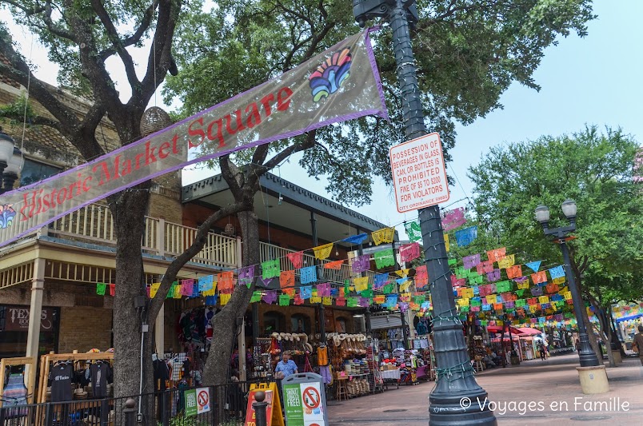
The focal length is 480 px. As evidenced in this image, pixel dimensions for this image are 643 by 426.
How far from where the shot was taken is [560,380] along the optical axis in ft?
54.3

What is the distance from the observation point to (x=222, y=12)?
44.0 ft

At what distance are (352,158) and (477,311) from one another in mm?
16217

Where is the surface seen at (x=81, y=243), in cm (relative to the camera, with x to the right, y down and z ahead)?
(-569, 72, 1125)

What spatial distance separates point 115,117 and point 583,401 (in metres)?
11.8

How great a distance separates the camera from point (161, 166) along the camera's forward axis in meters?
6.53

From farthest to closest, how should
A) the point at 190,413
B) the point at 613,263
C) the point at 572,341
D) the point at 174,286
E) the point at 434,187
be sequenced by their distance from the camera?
the point at 572,341 → the point at 613,263 → the point at 174,286 → the point at 190,413 → the point at 434,187

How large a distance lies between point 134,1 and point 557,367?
25262mm

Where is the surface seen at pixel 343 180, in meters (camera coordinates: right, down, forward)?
(0.73, -1.09, 15.84)

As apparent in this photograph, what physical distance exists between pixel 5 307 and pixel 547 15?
1420 centimetres

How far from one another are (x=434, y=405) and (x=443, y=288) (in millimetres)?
1007

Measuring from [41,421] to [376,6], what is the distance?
7.75 meters

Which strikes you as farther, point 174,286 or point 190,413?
point 174,286

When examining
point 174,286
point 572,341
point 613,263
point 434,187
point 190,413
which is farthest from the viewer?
point 572,341

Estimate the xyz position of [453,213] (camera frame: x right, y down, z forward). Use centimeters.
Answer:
(330, 2, 1184)

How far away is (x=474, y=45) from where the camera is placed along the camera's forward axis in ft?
34.3

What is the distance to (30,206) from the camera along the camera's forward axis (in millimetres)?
7820

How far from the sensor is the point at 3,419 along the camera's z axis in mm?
7320

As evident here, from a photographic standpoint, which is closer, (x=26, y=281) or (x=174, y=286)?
(x=26, y=281)

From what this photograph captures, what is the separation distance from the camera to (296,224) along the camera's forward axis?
23000mm

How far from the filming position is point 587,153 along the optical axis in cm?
1709

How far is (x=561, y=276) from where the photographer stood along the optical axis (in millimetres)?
19078

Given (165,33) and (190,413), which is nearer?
(190,413)
